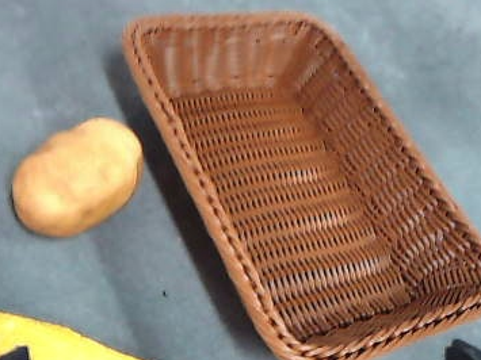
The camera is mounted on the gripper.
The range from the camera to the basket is nineteen inches.
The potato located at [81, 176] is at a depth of fifteen inches.
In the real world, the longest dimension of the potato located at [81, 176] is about four inches.
